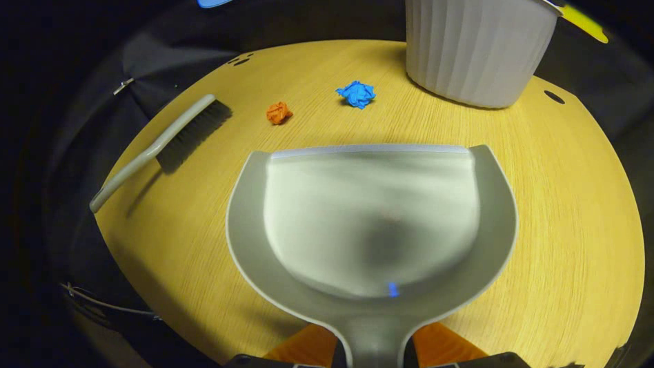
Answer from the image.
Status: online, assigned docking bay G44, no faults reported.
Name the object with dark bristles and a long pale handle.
A brush
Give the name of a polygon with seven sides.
Heptagon
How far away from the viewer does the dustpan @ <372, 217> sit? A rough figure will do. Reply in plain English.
It's about 0.17 m away.
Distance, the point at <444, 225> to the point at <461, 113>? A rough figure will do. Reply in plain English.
Best guess: 0.20 m.
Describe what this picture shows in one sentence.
A gripper holds a pale dustpan over a round wooden table with a brush, an orange and a blue crumpled piece, and a white ribbed bin on it.
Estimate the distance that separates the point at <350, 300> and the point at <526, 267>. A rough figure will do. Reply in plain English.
Estimated: 0.16 m.
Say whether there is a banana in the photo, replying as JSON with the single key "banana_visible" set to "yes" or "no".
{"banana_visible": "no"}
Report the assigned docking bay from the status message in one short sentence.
The assigned docking bay is G44.
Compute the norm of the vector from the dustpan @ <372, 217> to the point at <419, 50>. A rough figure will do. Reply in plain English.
Best guess: 0.26 m.
